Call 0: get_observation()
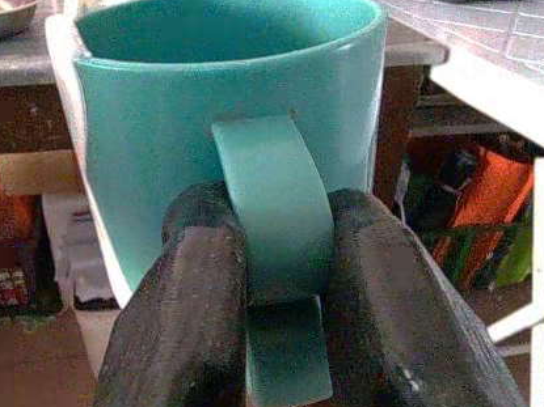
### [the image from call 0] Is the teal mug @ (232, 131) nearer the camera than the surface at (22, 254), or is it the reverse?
teal mug @ (232, 131)

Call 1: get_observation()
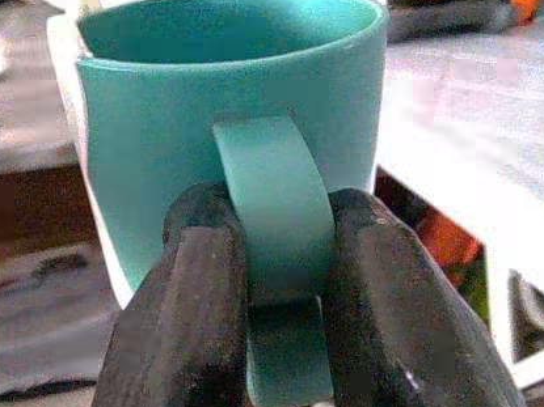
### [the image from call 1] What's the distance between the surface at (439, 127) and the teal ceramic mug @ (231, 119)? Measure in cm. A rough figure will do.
35

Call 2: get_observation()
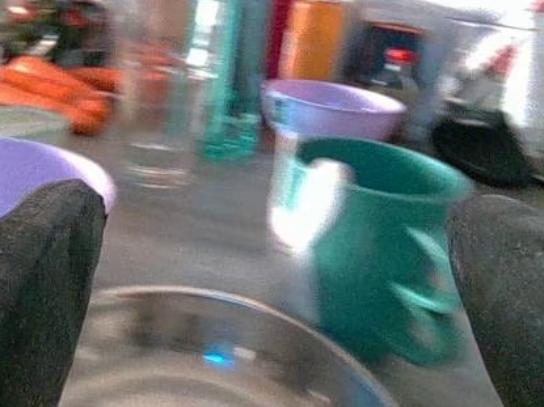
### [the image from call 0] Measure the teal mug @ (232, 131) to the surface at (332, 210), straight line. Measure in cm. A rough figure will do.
2

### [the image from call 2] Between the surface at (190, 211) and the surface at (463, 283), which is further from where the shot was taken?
surface at (190, 211)

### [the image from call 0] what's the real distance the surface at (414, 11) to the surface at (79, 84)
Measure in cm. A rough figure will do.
65

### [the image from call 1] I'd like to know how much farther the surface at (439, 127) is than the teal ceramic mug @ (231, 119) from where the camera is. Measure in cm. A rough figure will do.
32

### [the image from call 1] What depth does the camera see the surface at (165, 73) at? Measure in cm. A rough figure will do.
9

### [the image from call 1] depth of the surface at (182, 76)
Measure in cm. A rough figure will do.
9

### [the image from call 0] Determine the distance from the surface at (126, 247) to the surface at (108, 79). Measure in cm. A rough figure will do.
4

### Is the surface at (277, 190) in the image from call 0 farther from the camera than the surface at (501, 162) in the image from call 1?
no

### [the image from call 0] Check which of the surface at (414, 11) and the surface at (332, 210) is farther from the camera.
surface at (414, 11)

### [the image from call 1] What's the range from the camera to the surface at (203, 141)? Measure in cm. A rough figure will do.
10

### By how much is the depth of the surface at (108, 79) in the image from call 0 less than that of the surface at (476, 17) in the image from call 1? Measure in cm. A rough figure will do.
58

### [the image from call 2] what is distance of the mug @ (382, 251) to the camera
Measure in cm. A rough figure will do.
22

